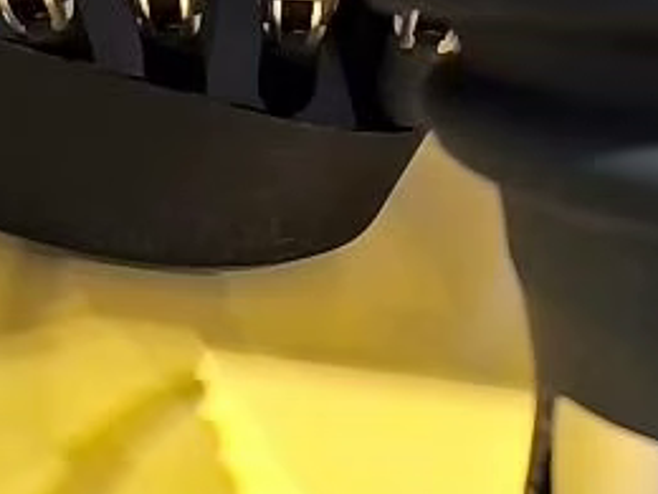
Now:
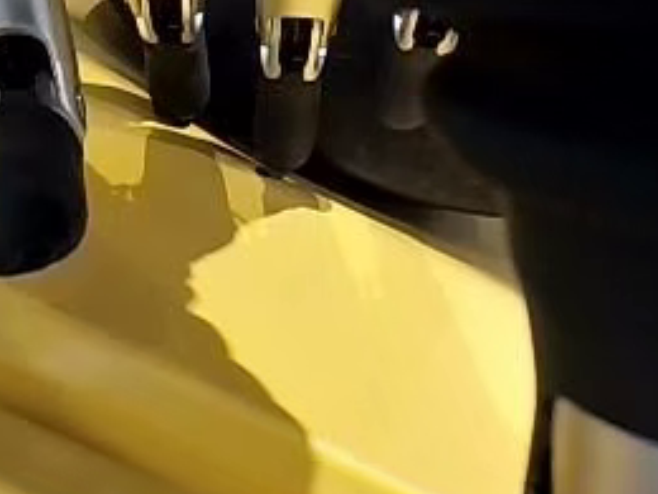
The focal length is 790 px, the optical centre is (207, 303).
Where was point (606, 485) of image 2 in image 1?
on the gripper
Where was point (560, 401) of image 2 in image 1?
on the gripper
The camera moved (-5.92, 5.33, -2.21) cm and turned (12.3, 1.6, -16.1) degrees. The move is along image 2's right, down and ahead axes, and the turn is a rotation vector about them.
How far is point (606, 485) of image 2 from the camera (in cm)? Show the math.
In image 1: it moves with the camera, so can't triangulate
Depth by eye ≈ 6.6 cm
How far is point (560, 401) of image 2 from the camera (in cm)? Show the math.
In image 1: it moves with the camera, so can't triangulate
Depth by eye ≈ 6.7 cm
